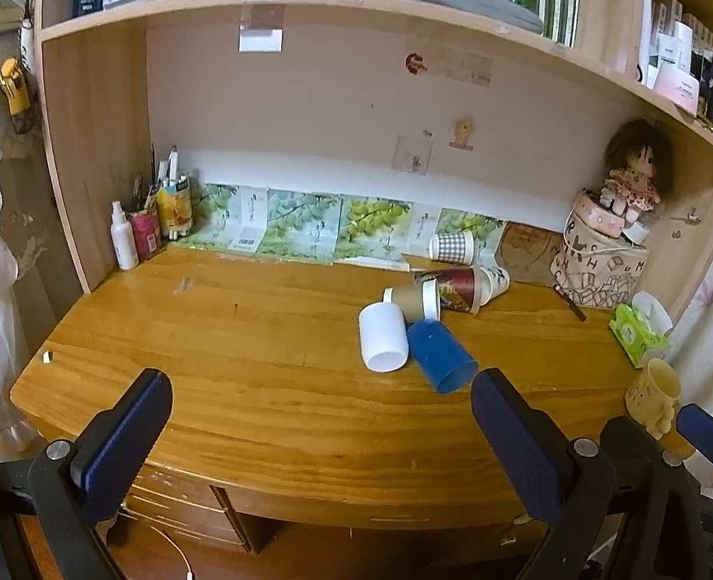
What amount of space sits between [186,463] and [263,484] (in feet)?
0.299

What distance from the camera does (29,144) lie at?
344mm

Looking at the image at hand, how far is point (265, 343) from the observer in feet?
1.679

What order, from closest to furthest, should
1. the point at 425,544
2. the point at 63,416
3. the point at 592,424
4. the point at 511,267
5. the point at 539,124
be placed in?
the point at 63,416, the point at 592,424, the point at 539,124, the point at 511,267, the point at 425,544

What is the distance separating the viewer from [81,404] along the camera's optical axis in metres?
0.357

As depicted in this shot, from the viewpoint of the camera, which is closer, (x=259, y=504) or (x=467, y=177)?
(x=259, y=504)

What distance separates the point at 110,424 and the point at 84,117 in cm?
58.6

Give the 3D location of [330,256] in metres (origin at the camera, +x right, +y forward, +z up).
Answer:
(-0.051, 0.714, 0.066)

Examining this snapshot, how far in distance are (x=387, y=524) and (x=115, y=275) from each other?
627mm

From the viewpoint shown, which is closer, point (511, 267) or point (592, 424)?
point (592, 424)

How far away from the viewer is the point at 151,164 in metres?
0.659

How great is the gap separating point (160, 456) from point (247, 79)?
25.14 inches

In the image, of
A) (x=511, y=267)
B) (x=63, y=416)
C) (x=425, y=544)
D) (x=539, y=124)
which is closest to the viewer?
(x=63, y=416)

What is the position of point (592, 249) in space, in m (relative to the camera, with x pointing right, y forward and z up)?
(0.497, 0.632, 0.075)

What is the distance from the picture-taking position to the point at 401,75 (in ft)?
1.876

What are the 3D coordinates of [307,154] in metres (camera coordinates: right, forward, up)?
(-0.092, 0.669, 0.266)

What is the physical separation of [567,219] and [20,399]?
108.9cm

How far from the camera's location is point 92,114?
42.3 centimetres

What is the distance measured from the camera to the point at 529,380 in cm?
51.8

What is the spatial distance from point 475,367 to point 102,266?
653mm

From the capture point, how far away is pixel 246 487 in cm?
33.8

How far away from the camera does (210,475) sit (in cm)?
33.8

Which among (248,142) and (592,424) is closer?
(592,424)
